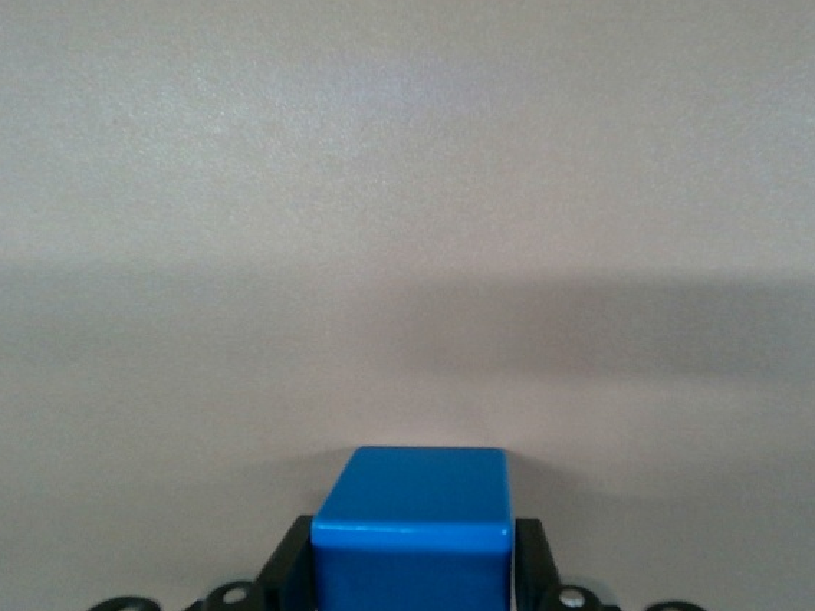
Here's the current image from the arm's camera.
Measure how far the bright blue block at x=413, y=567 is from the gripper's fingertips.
Estimated at 2.8 cm.
